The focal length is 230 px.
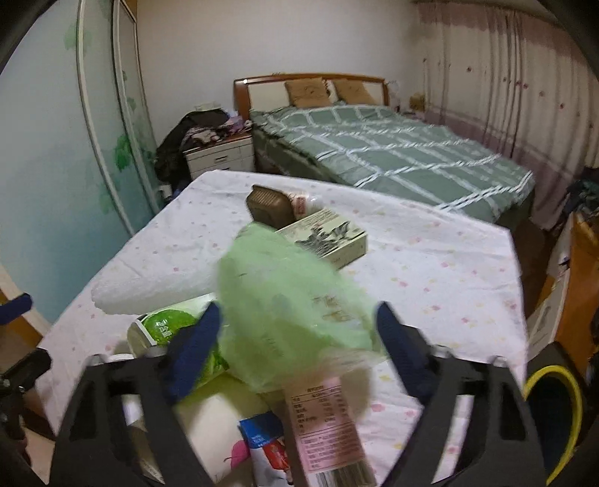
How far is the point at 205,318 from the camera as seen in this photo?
0.296ft

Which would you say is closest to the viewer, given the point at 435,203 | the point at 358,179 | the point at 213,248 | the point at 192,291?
the point at 192,291

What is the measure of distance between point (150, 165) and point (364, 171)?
67.19 inches

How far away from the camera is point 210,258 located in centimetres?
30.0

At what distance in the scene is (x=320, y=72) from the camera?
2035 mm

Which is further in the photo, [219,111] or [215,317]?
[219,111]

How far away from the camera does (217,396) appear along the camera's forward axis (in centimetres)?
11.0

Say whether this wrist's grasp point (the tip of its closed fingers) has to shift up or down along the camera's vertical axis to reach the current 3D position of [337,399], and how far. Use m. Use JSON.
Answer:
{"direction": "down", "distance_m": 0.061}

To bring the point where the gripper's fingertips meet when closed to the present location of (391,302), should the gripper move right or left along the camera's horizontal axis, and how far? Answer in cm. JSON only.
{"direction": "right", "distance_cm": 10.2}

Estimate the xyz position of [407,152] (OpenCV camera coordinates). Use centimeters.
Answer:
(64.2, -53.9, 115.4)

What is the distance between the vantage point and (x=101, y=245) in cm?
57.6

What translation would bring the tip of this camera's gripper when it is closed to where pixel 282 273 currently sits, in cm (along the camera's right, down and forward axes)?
(-0.9, -2.0, 0.1)

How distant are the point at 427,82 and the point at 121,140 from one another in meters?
3.566

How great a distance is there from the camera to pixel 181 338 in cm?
7.5

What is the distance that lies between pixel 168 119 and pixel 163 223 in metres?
2.047

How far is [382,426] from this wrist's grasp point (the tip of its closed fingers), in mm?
131

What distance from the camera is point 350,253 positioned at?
0.897 feet

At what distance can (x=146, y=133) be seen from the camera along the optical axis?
1.541 m

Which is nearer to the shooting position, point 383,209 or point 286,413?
point 286,413

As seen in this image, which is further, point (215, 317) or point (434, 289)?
point (434, 289)

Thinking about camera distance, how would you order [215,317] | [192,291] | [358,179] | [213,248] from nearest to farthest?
1. [215,317]
2. [192,291]
3. [213,248]
4. [358,179]

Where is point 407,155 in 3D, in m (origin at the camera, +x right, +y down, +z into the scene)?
(0.618, -0.500, 1.110)

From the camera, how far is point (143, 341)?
3.64 inches

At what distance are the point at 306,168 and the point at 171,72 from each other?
1.757m

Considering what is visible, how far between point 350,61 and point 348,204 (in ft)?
9.081

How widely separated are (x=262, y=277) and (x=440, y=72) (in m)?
3.571

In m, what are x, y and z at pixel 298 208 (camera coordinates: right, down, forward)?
(0.001, -0.050, 0.314)
